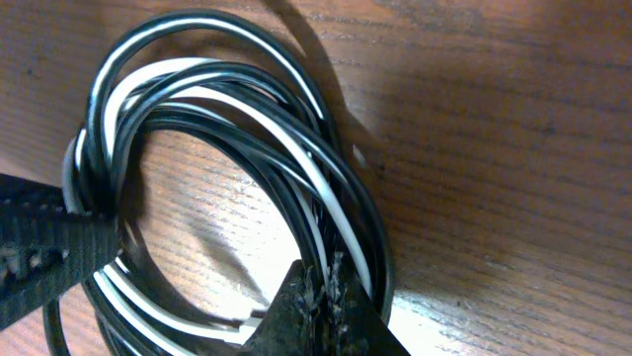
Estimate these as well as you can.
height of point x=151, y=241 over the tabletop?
0.0 centimeters
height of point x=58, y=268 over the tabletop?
2.9 centimeters
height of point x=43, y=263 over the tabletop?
3.1 centimeters
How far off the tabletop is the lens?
8.6 centimeters
